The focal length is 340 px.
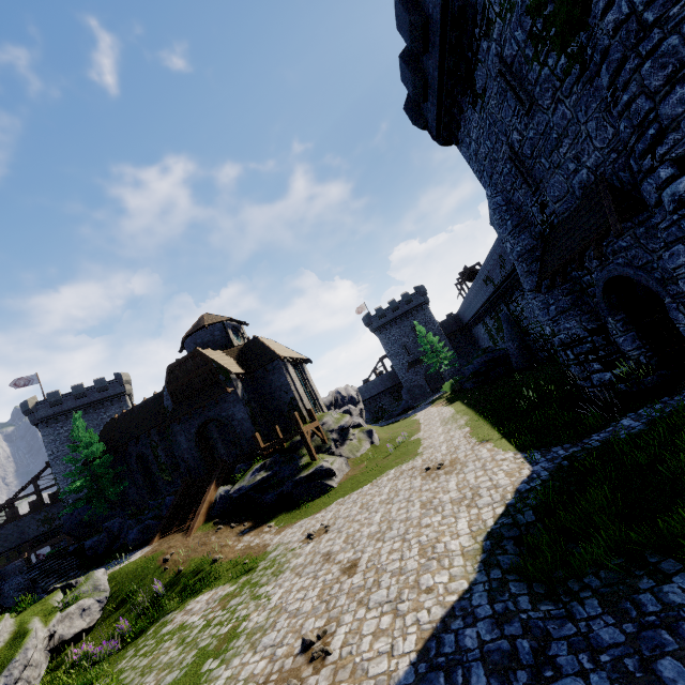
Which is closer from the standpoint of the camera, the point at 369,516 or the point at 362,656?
the point at 362,656

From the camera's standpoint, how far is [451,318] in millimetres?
58719

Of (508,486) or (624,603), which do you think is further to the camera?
(508,486)

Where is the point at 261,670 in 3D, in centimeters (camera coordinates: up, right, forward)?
(-636, -157, 664)

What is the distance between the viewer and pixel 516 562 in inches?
246

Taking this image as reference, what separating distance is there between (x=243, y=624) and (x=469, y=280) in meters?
50.4

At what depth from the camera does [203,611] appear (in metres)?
11.1

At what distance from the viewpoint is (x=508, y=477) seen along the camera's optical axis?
396 inches

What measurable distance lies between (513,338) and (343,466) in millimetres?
21915

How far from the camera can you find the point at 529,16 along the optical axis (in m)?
8.80

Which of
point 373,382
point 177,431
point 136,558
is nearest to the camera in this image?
point 136,558

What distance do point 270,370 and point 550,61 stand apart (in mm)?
24440

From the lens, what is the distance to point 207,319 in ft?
104

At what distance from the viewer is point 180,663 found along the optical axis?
8562 millimetres

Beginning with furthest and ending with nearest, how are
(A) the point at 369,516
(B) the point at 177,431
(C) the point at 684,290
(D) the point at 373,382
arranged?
(D) the point at 373,382 > (B) the point at 177,431 > (A) the point at 369,516 > (C) the point at 684,290

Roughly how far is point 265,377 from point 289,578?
19.0 metres

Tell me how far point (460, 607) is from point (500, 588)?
0.78 metres

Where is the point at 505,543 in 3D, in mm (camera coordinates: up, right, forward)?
(-4237, 3446, 7230)

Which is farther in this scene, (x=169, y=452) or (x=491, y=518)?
(x=169, y=452)

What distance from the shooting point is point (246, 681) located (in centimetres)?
655

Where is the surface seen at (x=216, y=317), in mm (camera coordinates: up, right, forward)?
(2352, -11761, 32031)

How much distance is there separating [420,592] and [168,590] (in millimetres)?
12770

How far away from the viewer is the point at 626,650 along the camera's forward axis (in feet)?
13.6
